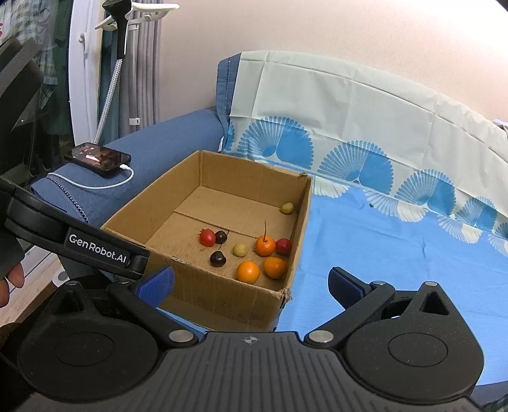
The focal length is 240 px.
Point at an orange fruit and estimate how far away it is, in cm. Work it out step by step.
Pixel: (247, 271)
Endpoints: (236, 268), (259, 274)
Apparent size = √((259 - 236)² + (274 - 268)²) = 24 px
True size ≈ 3.7 cm
Distance from the camera = focal length × true size / apparent size = 240 × 3.7 / 24 = 37.0 cm
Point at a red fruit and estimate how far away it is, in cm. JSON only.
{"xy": [207, 236], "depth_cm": 43.9}
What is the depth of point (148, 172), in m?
0.457
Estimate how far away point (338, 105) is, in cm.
69.0
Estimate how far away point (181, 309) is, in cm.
32.7
